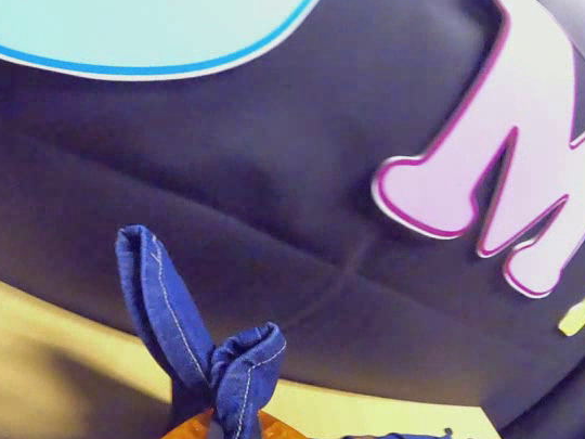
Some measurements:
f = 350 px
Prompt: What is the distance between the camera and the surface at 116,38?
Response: 17.7 cm.

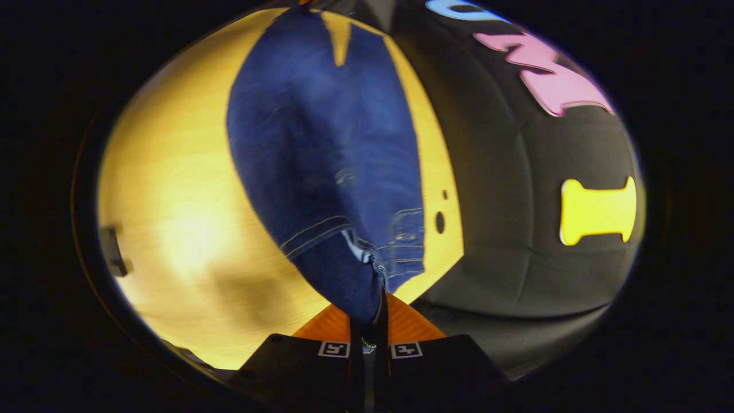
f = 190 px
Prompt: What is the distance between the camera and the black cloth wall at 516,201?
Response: 31.5 cm.

